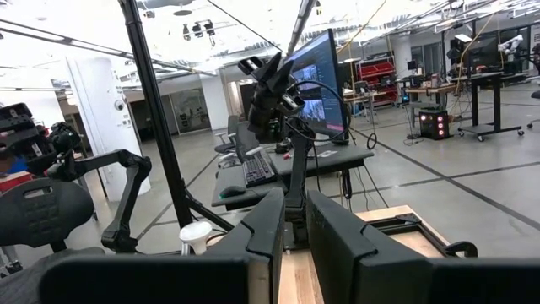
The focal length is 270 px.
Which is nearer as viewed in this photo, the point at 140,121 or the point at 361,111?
the point at 140,121

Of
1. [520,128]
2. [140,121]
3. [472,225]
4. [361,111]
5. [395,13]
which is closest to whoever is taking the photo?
[472,225]

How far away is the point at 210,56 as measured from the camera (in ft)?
17.14

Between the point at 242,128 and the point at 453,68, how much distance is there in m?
3.76

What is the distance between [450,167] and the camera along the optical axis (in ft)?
11.33

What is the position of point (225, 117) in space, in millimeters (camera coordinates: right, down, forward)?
(-923, -730, 5629)

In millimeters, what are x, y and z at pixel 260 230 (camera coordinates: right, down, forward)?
(-3, 20, 71)

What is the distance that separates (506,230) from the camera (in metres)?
2.12

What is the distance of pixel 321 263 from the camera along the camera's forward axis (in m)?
0.08

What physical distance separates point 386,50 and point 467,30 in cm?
140.2

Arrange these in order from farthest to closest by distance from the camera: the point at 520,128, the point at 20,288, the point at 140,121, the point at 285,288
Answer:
1. the point at 140,121
2. the point at 520,128
3. the point at 20,288
4. the point at 285,288

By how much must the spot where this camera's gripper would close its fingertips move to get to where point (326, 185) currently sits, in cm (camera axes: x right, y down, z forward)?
(69.3, 38.6, 339.8)

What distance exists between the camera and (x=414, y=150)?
4320 mm

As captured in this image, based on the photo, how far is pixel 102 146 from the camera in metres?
4.11

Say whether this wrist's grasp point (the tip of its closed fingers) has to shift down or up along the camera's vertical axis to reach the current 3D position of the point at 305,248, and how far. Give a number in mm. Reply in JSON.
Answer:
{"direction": "down", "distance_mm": 286}

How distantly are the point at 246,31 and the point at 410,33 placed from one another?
3196 millimetres

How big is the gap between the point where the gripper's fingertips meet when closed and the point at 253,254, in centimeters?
5.2

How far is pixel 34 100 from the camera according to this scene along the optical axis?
4.58m

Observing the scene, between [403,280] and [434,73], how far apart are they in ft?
20.86

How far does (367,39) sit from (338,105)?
4.93m

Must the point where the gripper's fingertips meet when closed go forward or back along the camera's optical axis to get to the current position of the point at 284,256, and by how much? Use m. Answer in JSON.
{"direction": "forward", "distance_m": 0.754}

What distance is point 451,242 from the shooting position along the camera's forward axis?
209.6 centimetres

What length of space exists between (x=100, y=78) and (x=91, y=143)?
3.213 feet

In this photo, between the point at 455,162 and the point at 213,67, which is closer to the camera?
the point at 455,162

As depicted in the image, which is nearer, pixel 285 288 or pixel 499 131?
pixel 285 288

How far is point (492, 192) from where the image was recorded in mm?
2700

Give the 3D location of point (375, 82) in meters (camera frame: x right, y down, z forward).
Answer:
(2.188, -1.495, 5.757)
